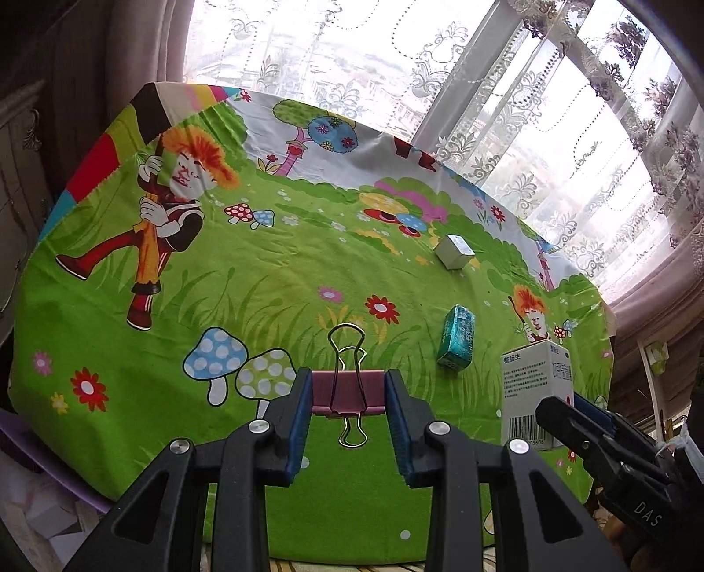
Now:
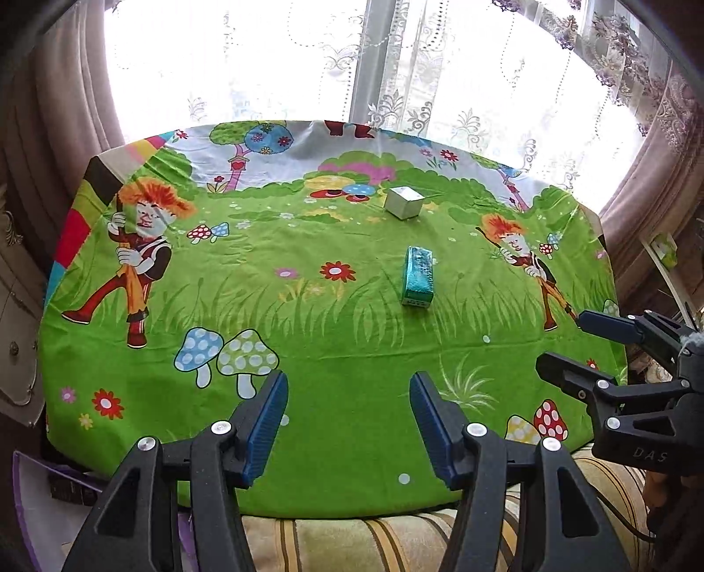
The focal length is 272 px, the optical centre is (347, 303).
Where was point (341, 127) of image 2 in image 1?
[407, 150]
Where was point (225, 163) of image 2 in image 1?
[283, 143]
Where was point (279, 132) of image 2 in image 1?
[346, 132]
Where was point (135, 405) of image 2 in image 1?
[124, 400]
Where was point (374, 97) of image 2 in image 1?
[447, 131]
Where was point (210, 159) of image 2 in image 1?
[267, 134]
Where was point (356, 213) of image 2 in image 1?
[407, 248]
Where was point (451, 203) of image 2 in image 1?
[491, 265]
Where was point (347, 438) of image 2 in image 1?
[362, 490]
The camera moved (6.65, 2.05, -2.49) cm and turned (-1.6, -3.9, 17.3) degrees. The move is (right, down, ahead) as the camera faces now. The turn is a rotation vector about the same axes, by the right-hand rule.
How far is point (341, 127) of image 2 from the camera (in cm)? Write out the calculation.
Same point in image 1: (407, 150)
Lens distortion: too large to triangulate
Estimated depth ≈ 48.2 cm
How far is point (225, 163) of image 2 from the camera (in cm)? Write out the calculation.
Same point in image 1: (283, 143)
Lens distortion: too large to triangulate
Estimated depth ≈ 42.2 cm
